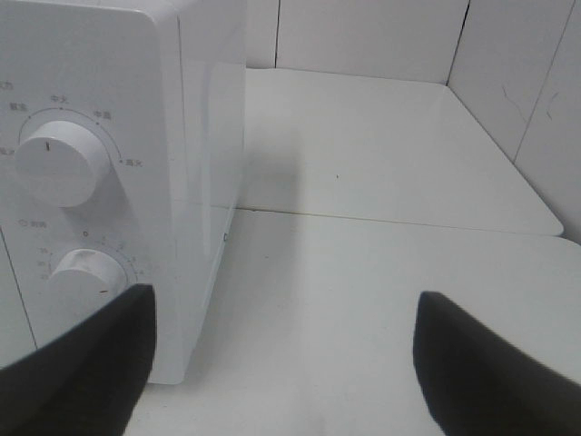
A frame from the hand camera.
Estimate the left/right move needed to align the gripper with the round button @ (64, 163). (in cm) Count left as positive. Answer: 9.9
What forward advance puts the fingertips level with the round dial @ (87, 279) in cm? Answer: 10.9
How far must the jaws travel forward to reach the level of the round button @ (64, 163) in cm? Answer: 9.8
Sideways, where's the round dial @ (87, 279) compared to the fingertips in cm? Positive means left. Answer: 10.4
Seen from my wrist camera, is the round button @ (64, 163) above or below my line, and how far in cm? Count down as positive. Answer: -1.5
